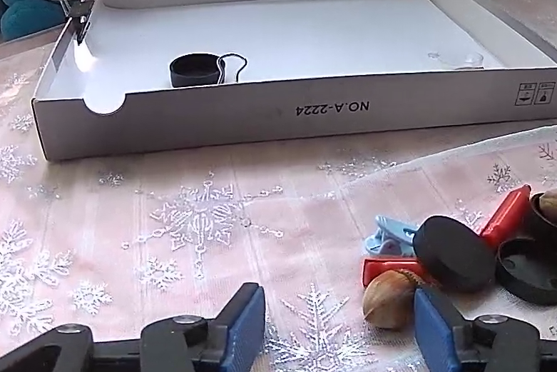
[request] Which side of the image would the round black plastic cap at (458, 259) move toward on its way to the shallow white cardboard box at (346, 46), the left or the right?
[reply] left
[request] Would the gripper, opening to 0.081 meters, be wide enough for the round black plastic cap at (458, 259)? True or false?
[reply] true
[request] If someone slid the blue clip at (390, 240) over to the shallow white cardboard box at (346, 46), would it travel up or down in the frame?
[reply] up
